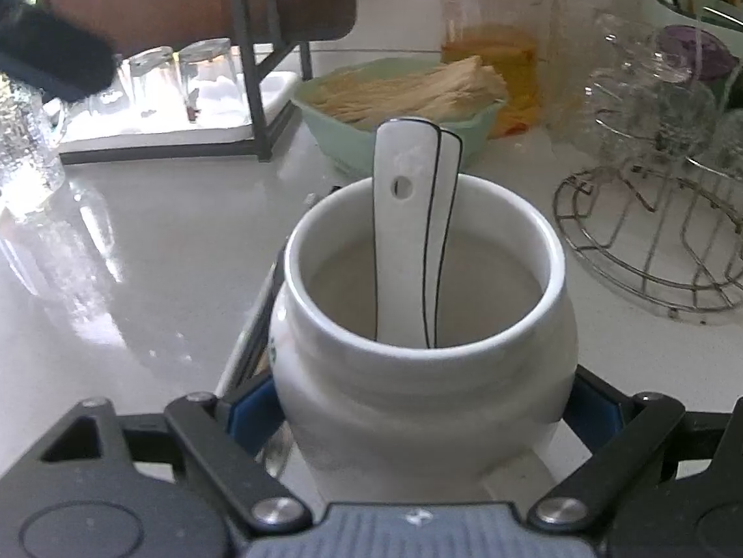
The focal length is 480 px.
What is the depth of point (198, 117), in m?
0.42
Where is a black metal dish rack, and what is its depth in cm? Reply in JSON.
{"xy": [238, 3], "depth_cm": 31.0}
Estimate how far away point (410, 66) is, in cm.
40.9
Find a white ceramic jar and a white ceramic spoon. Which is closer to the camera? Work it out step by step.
White ceramic jar: pixel (424, 355), depth: about 8.2 cm
White ceramic spoon: pixel (407, 218), depth: about 11.7 cm
Compare the depths: 8.2 < 11.7
Answer: white ceramic jar
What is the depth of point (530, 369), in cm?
9.2
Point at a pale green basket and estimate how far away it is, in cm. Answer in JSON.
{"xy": [349, 140], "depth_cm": 31.7}
